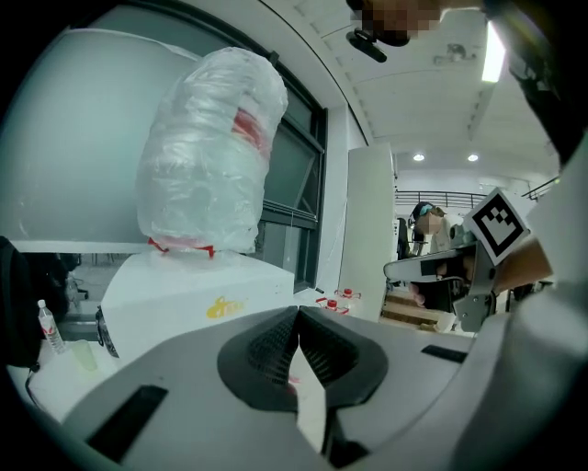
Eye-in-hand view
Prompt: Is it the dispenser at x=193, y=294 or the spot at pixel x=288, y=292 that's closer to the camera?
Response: the dispenser at x=193, y=294

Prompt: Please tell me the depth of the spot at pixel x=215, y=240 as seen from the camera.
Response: 173 millimetres

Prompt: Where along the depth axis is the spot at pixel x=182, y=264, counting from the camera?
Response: 185 millimetres

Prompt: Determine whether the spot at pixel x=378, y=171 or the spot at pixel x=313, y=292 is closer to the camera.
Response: the spot at pixel x=378, y=171

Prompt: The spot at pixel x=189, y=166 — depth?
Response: 141 millimetres

